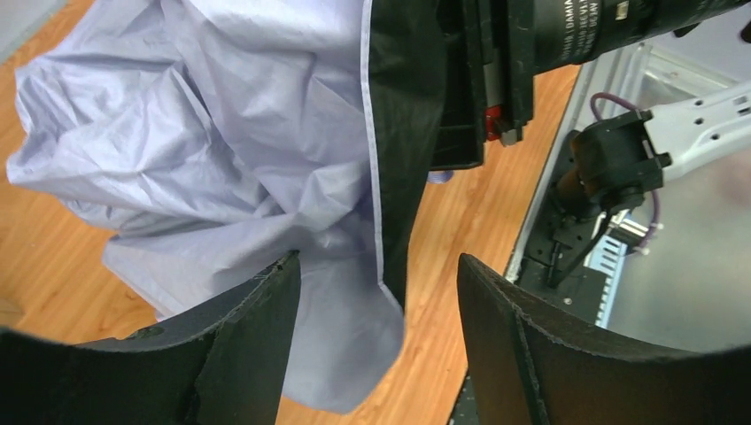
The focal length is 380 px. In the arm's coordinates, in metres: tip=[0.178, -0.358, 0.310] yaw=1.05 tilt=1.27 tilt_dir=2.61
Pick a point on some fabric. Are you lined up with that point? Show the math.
Fabric: at (205, 119)
Going straight down, the gripper lands at: (378, 260)
Error right in the image ≈ -0.071 m
Error up in the image ≈ 0.054 m
Image right, in the arm's axes = (cos(yaw), sin(yaw)) = (cos(1.05), sin(1.05)) = (0.498, 0.867)
Image up, in the arm's axes = (-sin(yaw), cos(yaw)) = (-0.867, 0.498)
Move = error right × image right + error up × image up = -0.071 × (0.498, 0.867) + 0.054 × (-0.867, 0.498) = (-0.082, -0.035) m
New position = tip + move = (0.178, -0.358) + (-0.082, -0.035) = (0.096, -0.393) m
Distance to move = √((-0.082)² + (-0.035)²) = 0.089 m
Lined up (within 0.02 m)? 0.089 ≥ 0.02, so no
